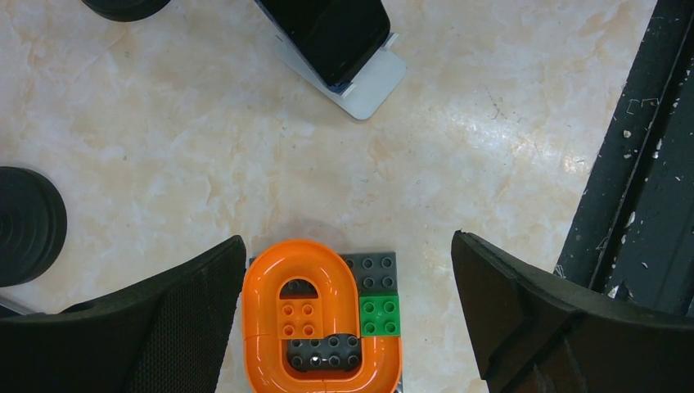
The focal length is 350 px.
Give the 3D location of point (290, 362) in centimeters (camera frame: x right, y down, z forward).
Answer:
(-5.2, 13.9, 29.6)

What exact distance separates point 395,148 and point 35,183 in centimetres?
33.4

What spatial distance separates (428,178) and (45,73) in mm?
385

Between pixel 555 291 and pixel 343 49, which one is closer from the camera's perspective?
pixel 555 291

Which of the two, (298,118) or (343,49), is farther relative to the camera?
(298,118)

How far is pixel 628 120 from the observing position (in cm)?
30.5

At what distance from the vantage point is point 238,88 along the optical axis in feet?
1.08

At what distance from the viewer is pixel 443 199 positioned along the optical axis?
1.012ft

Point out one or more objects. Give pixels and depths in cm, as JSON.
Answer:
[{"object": "phone", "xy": [331, 33], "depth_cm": 24.6}]

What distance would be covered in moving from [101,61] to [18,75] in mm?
86

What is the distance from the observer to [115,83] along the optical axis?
1.108 feet

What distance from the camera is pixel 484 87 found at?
312 mm

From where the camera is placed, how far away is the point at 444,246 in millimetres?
306

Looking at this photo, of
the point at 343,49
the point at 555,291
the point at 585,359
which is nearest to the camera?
the point at 585,359

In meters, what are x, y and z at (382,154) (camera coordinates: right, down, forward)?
(0.026, -0.038, 0.315)

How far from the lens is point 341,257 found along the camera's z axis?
11.96 inches

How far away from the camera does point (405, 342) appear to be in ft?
0.99

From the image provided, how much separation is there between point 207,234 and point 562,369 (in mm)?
304
